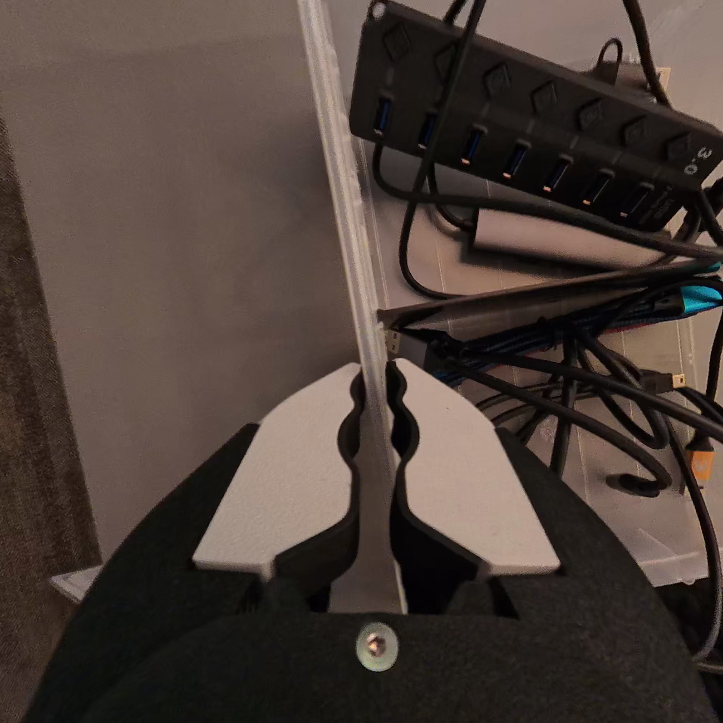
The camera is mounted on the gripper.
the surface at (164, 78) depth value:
22.0 cm
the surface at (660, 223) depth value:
19.4 cm
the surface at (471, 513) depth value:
6.9 cm
